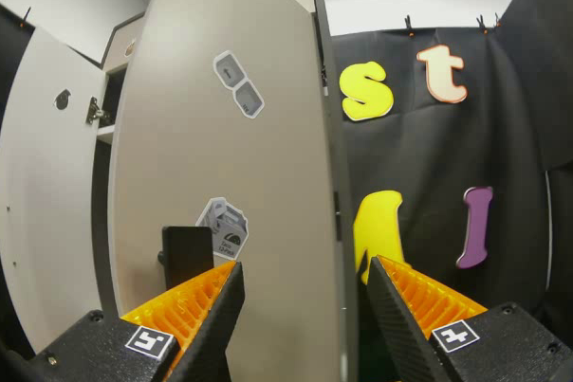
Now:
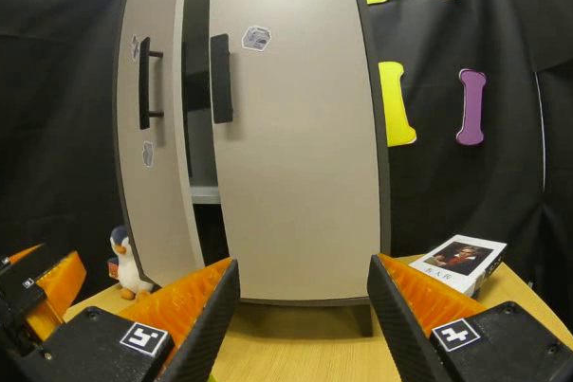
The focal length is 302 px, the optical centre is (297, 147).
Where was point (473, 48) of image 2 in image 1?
[481, 160]
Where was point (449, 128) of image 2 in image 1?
[448, 255]
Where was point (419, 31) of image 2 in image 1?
[422, 150]
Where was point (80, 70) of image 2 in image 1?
hidden
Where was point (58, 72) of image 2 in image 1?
hidden
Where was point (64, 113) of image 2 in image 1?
hidden
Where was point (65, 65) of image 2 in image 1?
hidden
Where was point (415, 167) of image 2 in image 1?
hidden
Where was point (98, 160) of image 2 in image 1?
hidden
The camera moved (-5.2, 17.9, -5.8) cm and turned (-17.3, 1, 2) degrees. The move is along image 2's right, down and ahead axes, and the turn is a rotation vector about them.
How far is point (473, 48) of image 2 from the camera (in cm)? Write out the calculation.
In image 1: (481, 160)
Lens distortion: too large to triangulate
Depth ≈ 91.5 cm
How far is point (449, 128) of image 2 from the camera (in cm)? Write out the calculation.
In image 1: (448, 255)
Lens distortion: too large to triangulate
Depth ≈ 90.7 cm
